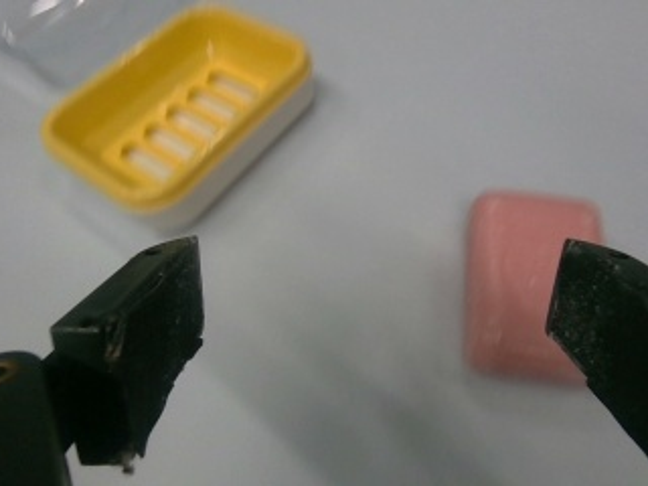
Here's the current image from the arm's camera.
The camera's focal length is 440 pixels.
- distance from camera to the dish @ (177, 112)?
(A) 0.13 m (B) 0.26 m
- (B) 0.26 m
- distance from camera to the spot at pixel (331, 414)?
(A) 0.12 m (B) 0.18 m (C) 0.07 m (D) 0.05 m
- (B) 0.18 m
- distance from camera to the soap bar @ (521, 274)?
(A) 0.17 m (B) 0.29 m
- (A) 0.17 m
